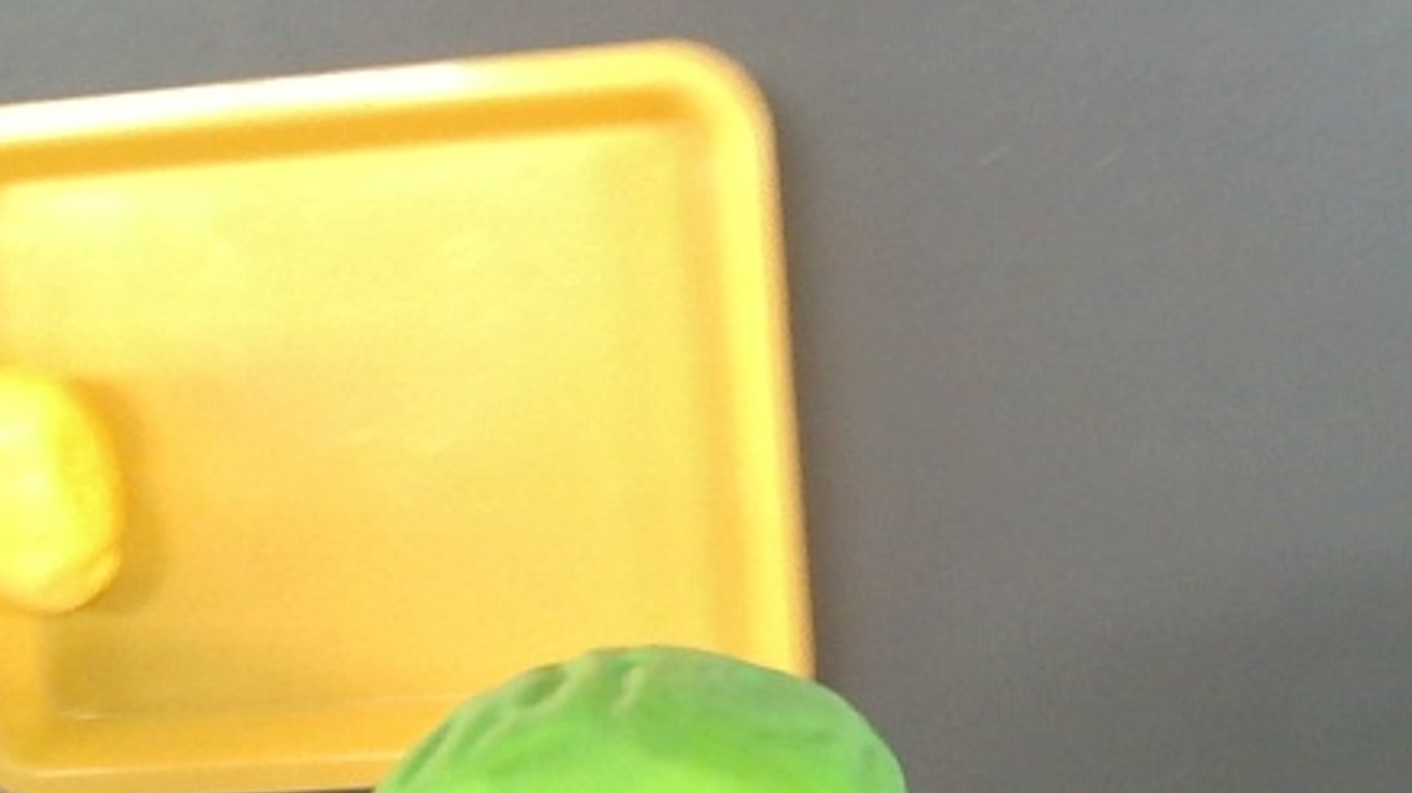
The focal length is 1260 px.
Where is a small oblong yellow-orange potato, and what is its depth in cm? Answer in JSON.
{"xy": [24, 461], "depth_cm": 44.7}
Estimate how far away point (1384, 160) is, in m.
0.46
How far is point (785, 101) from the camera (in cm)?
46.3
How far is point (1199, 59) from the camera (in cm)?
45.6
